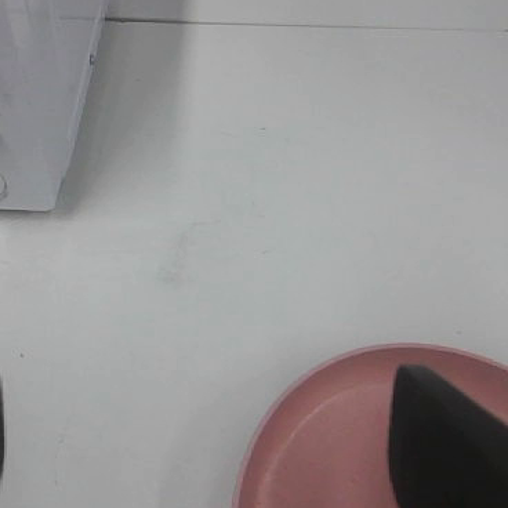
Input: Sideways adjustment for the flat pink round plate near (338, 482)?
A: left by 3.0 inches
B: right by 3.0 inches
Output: B
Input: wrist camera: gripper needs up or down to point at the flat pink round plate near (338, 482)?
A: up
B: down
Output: B
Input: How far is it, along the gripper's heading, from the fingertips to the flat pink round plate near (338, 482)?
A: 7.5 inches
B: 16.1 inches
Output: A
